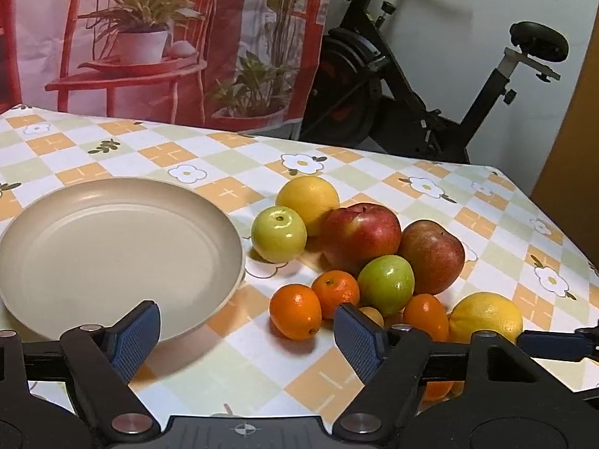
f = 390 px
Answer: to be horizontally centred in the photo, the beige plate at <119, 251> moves right.
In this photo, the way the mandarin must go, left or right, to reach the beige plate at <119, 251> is left.
